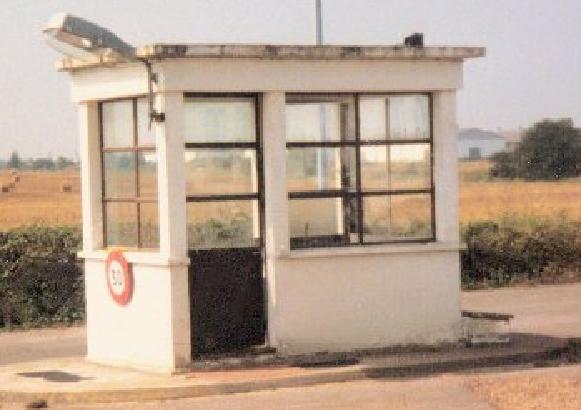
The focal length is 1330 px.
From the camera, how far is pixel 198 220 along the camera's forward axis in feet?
45.5

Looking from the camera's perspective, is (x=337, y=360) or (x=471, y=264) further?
(x=471, y=264)

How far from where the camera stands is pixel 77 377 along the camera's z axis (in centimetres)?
1358

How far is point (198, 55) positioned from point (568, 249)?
1367 cm

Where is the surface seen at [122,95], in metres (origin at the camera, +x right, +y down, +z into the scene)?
(-1.78, -1.15, 14.02)

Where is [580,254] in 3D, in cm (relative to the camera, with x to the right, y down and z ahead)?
(542, 92, 2543)

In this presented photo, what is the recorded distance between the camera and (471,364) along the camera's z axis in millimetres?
14320

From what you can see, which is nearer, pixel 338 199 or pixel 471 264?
pixel 338 199

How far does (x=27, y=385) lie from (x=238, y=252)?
8.51ft

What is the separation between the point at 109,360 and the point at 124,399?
73.0 inches

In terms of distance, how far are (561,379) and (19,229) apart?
10.5 metres

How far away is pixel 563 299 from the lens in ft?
71.2

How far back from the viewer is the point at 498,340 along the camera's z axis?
50.4 ft

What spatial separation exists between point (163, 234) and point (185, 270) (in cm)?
43

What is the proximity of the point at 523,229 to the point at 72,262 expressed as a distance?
9173 mm

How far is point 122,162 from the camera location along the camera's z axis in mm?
14511

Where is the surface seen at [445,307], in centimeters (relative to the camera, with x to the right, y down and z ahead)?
(172, 114, 1505)

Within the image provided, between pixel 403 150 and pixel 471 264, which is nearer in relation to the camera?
pixel 403 150

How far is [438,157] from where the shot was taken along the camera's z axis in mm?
15028

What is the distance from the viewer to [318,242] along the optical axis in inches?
574

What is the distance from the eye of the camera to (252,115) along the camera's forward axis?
14.1m
